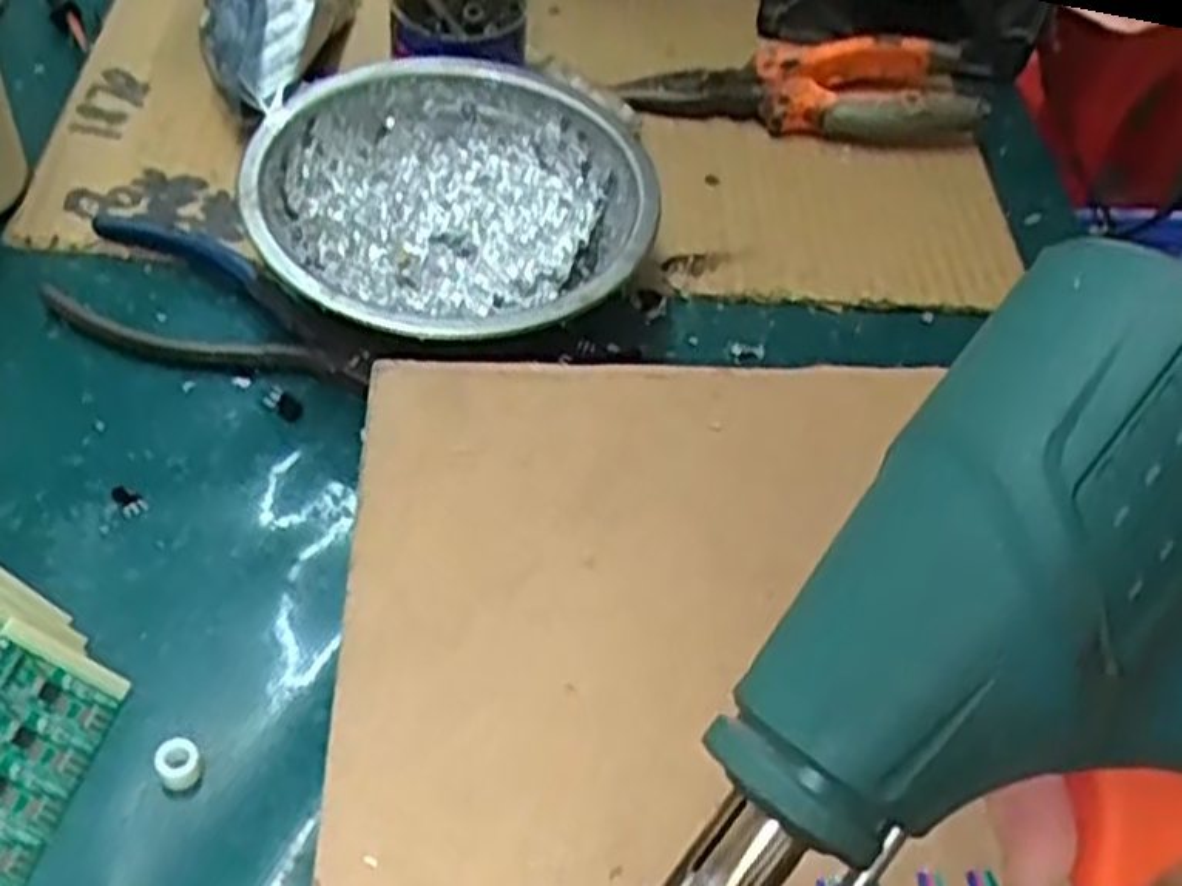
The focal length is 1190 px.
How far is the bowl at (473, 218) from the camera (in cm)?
37.8
